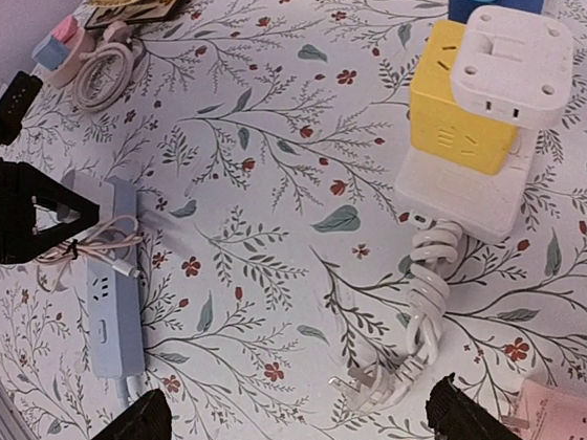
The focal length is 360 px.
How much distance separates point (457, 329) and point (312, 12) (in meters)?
0.312

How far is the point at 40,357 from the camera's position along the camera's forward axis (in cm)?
30.7

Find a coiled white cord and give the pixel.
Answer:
(425, 292)

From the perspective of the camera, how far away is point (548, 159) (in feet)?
0.691

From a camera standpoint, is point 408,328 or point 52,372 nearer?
point 408,328

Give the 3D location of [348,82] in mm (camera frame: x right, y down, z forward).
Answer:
(45, -114, 279)

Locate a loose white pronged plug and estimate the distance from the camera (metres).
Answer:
(377,387), 0.183 metres

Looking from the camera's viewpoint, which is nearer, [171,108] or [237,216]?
[237,216]

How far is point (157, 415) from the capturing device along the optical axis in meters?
0.085

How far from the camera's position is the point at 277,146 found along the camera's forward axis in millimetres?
282

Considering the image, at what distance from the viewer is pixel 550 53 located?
0.399ft

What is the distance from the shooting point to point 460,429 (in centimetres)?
7.2

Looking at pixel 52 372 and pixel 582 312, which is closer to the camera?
pixel 582 312

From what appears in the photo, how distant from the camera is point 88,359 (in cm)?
28.4

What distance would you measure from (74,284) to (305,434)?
265 millimetres

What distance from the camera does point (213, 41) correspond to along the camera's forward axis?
0.349 m

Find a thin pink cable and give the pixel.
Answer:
(94, 245)

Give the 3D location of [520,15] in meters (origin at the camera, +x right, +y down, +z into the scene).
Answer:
(0.113, -0.103, 0.134)

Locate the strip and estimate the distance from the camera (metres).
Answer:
(110, 292), 0.258 metres

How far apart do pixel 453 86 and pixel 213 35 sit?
0.986 ft

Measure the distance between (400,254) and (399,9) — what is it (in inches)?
9.03
